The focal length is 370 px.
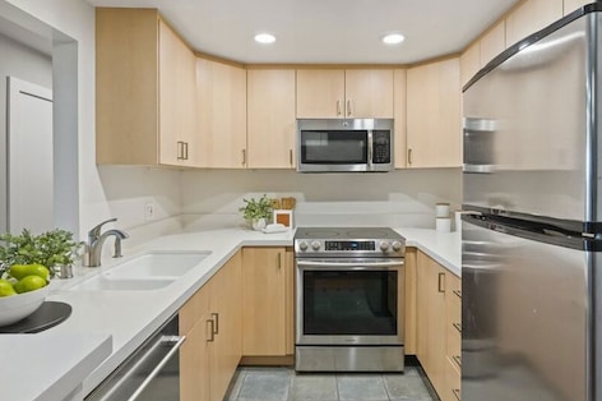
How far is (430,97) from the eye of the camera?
2.62m

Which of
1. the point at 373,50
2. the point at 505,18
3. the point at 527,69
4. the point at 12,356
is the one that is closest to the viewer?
the point at 12,356

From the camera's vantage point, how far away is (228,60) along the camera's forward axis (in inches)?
105

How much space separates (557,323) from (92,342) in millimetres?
966

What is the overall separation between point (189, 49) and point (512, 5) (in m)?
1.90

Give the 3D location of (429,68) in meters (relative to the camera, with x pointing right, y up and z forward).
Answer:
(0.95, 0.97, 2.61)

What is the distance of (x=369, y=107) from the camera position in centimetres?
272

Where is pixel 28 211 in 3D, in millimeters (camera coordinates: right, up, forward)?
(-1901, -68, 2663)

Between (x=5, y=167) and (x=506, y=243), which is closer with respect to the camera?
(x=506, y=243)

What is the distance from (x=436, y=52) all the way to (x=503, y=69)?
5.42ft

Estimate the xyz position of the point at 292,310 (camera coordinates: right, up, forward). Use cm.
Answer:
(-5, -73, 251)

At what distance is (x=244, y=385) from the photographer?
241cm

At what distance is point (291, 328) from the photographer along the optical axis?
8.29ft

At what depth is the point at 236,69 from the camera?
271cm

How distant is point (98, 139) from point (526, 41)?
1.91 metres

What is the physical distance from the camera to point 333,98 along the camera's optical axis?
2.72 meters

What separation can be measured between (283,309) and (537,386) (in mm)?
1754

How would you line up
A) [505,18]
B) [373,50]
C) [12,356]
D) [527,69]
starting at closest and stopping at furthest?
[12,356] → [527,69] → [505,18] → [373,50]

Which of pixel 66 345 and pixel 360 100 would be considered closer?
pixel 66 345

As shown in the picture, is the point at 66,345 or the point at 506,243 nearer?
the point at 66,345

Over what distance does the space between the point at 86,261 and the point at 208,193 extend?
1.41m

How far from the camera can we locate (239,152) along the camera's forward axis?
277cm

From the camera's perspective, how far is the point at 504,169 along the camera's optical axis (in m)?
1.02
